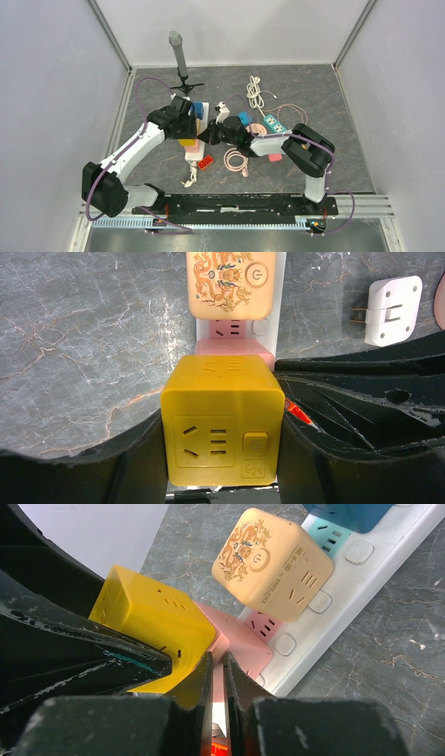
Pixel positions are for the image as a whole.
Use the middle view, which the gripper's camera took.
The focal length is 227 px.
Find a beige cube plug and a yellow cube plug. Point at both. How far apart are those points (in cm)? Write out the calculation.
Beige cube plug: pixel (231, 275), depth ≈ 14.1 cm
Yellow cube plug: pixel (222, 420), depth ≈ 10.9 cm
Offset in the image plane ≈ 8.5 cm
Depth offset = 14.1 - 10.9 = 3.2 cm
Distance = √(offset in the image plane² + depth offset²) = √(8.5² + 3.2²) = 9.1 cm
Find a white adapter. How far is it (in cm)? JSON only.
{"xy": [394, 309], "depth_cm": 22.2}
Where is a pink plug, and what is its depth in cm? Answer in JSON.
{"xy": [233, 346], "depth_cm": 18.6}
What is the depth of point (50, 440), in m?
0.280
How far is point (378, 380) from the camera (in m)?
0.118
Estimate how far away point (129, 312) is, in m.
0.229
